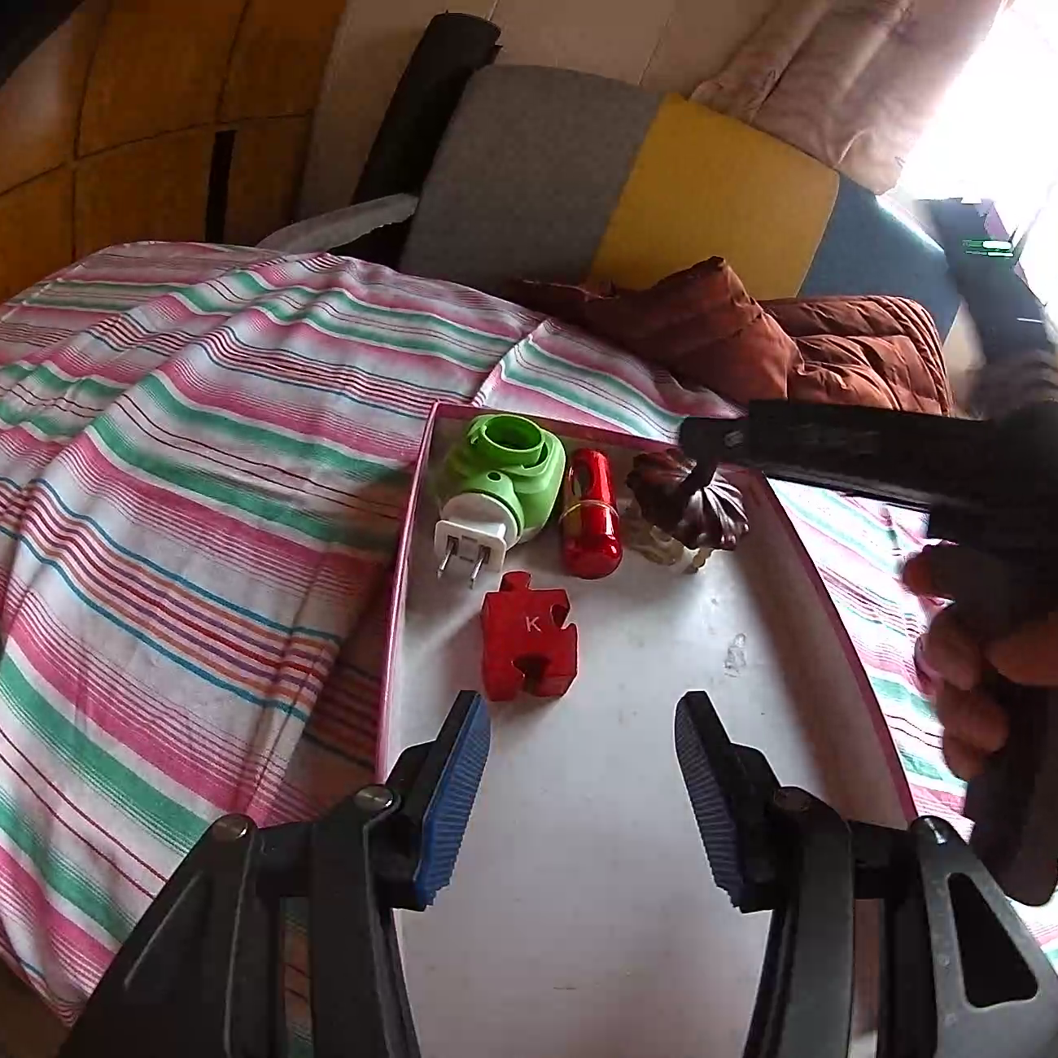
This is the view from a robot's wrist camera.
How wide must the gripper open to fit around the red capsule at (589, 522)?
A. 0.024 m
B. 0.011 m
A
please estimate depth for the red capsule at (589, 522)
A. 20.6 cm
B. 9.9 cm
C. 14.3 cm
A
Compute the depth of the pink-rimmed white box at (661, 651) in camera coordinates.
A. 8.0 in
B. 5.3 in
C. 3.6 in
A
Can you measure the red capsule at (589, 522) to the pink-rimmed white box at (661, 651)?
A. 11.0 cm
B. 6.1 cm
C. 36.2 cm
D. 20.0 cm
B
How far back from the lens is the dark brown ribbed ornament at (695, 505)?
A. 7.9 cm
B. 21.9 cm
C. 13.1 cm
B
